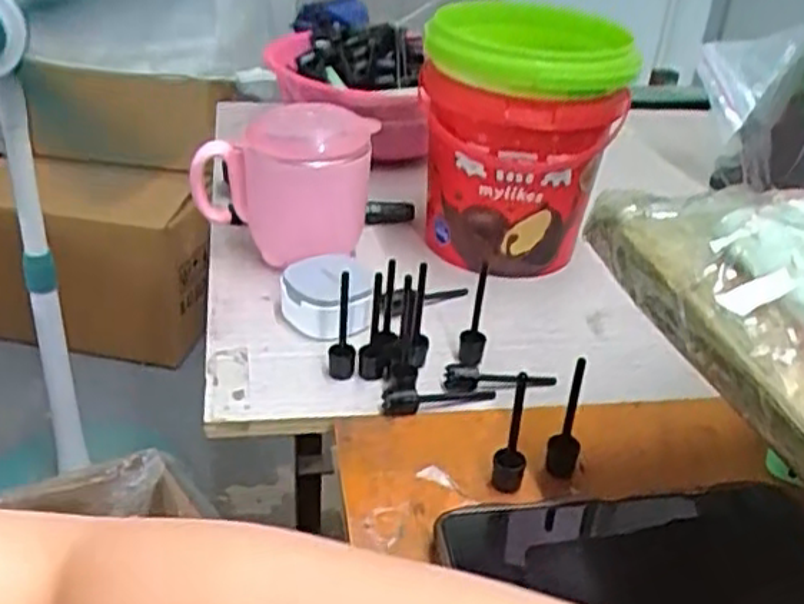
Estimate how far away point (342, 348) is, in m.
0.438
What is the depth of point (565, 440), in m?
0.388
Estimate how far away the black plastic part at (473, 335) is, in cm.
47.3
